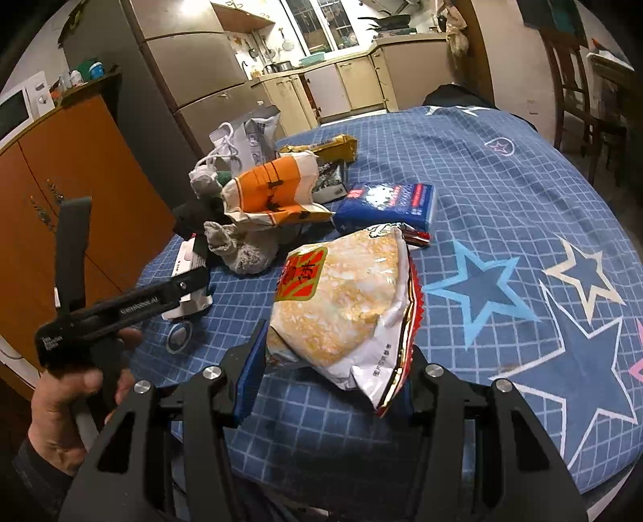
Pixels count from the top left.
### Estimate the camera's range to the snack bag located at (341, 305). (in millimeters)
In this image, the depth of the snack bag located at (341, 305) is roughly 83 mm.

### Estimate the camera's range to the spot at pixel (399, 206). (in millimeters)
In this image, the depth of the spot at pixel (399, 206) is roughly 164 mm.

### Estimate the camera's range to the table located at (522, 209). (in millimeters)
In this image, the depth of the table located at (522, 209) is roughly 148 mm.

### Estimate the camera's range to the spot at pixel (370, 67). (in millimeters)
In this image, the depth of the spot at pixel (370, 67) is roughly 2159 mm.

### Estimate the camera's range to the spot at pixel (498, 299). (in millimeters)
In this image, the depth of the spot at pixel (498, 299) is roughly 116 mm.

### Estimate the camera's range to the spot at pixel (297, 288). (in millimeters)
In this image, the depth of the spot at pixel (297, 288) is roughly 101 mm.

